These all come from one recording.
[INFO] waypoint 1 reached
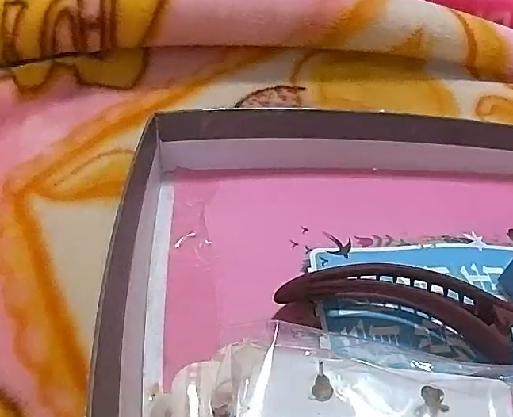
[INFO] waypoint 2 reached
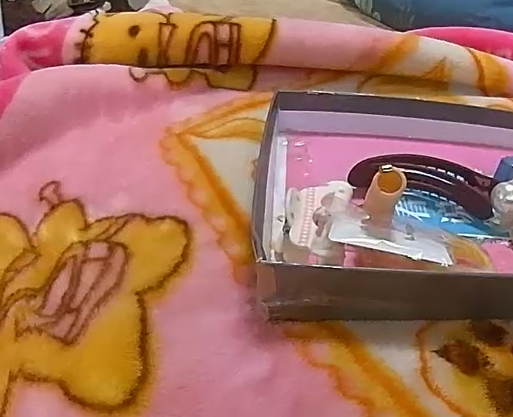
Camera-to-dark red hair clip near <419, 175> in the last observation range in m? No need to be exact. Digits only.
0.33

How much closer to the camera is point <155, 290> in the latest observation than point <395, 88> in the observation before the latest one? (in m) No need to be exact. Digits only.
0.08

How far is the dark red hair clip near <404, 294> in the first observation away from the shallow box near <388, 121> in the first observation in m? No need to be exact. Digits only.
0.11

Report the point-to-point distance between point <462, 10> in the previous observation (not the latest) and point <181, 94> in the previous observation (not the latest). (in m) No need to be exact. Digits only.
0.26

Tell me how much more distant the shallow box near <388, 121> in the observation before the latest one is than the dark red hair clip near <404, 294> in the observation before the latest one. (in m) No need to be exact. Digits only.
0.07

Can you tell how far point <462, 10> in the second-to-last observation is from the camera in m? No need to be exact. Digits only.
0.40

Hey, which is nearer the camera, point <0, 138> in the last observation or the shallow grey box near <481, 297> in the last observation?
shallow grey box near <481, 297> in the last observation

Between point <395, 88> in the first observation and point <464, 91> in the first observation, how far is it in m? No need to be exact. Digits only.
0.06

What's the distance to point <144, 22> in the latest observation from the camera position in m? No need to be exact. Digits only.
0.49

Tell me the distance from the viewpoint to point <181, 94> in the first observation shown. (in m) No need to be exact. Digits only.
0.34

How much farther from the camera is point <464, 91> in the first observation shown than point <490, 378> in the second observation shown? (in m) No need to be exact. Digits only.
0.14

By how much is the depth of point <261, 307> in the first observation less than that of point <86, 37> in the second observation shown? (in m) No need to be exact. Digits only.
0.28

